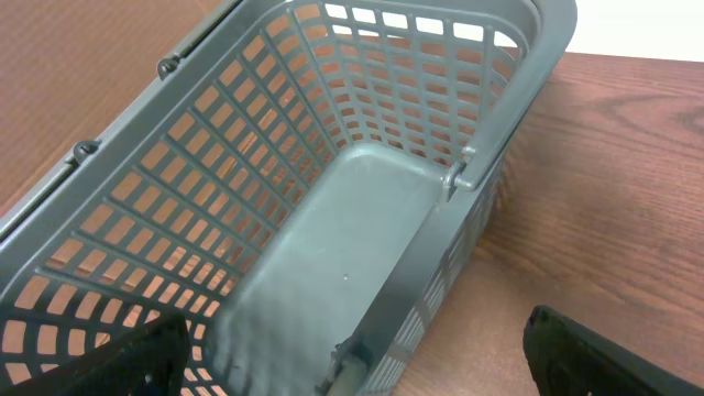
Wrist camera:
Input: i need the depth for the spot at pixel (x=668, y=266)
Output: Maybe 367 millimetres.
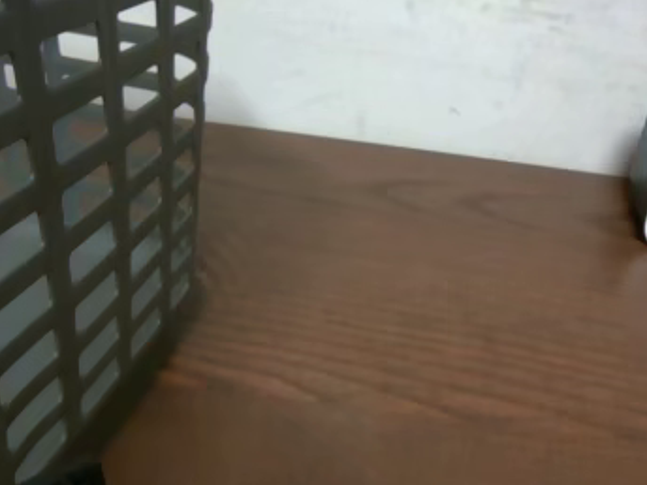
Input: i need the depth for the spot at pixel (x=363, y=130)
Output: Maybe 626 millimetres.
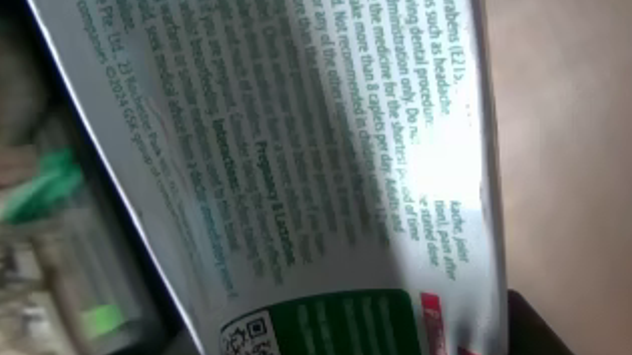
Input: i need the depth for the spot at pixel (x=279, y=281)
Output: Maybe 93 millimetres.
